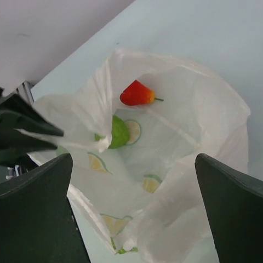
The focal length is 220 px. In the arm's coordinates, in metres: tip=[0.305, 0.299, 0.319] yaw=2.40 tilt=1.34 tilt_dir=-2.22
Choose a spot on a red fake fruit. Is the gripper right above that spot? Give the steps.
Red fake fruit: pixel (136, 93)
Going straight down, the gripper lands at: (193, 203)
Gap right in the picture ≈ -0.096 m
Gap up in the picture ≈ 0.243 m
Picture right, in the arm's axes = (cos(yaw), sin(yaw)) = (cos(2.40), sin(2.40)) = (-0.737, 0.675)
Picture up, in the arm's axes = (-sin(yaw), cos(yaw)) = (-0.675, -0.737)
Move = gap right × picture right + gap up × picture up = -0.096 × (-0.737, 0.675) + 0.243 × (-0.675, -0.737) = (-0.093, -0.244) m
Target = tip + move = (0.305, 0.299) + (-0.093, -0.244) = (0.212, 0.055) m
Length of the move = √((-0.093)² + (-0.244)²) = 0.261 m
Lined up (within 0.02 m)? 0.261 ≥ 0.02, so no
